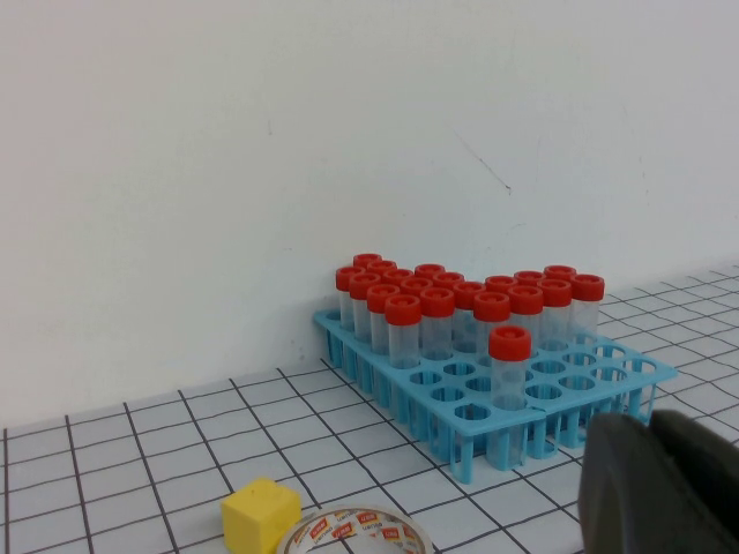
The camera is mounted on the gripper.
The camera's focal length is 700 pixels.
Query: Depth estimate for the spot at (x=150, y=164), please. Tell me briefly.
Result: Somewhere near 580 millimetres.
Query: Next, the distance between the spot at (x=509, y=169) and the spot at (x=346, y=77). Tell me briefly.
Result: Estimated: 212 millimetres.
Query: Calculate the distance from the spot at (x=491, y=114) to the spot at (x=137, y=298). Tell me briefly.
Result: Best guess: 386 millimetres.
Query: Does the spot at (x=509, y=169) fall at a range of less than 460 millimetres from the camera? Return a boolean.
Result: false
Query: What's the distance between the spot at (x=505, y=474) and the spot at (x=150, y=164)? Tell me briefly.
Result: Roughly 372 millimetres.
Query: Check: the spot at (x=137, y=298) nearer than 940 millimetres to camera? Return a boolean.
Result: true
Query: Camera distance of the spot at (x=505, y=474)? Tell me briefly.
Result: 516 millimetres, roughly.
